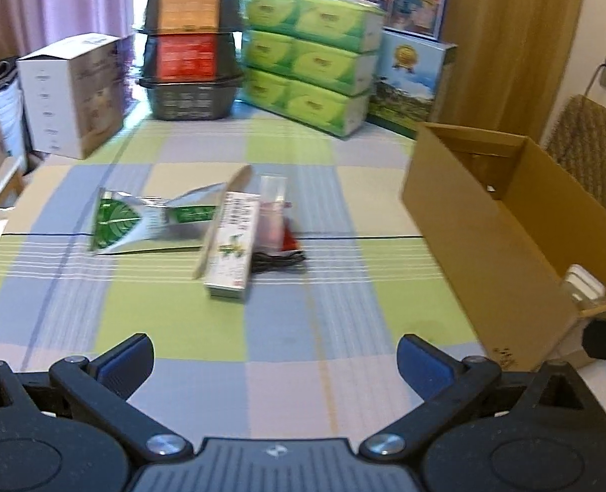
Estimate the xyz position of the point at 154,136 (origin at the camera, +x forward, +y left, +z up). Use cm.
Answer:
(61.0, 26.2, 19.6)

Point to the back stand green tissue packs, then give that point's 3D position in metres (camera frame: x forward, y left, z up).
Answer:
(314, 63), at (0.613, -0.024, 0.325)

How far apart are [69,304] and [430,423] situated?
381 millimetres

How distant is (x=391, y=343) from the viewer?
35.9 cm

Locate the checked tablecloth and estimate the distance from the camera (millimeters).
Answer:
(193, 324), 346 millimeters

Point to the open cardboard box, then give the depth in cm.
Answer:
[484,208], 34.9 cm

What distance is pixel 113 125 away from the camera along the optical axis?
58.6 centimetres

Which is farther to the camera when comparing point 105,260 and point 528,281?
point 105,260

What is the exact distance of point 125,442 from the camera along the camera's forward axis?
0.058 meters

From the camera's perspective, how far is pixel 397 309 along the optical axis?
0.394m

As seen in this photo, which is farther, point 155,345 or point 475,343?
point 475,343

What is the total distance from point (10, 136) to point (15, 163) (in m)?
0.153

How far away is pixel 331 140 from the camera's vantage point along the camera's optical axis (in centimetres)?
66.6

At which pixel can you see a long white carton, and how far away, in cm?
(234, 249), 38.2 cm

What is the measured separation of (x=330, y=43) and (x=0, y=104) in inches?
50.62

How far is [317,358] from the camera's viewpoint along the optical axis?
0.337 meters

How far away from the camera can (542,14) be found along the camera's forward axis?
27.20 inches

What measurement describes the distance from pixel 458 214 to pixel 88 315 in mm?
413

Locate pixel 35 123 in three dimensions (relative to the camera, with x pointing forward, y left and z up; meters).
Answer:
(0.496, 0.454, 0.213)

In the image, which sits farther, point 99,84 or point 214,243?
point 99,84

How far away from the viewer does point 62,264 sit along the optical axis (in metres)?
0.374

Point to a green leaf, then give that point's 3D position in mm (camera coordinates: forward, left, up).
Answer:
(123, 223), at (396, 206, 26)

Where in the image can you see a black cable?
(279, 260)
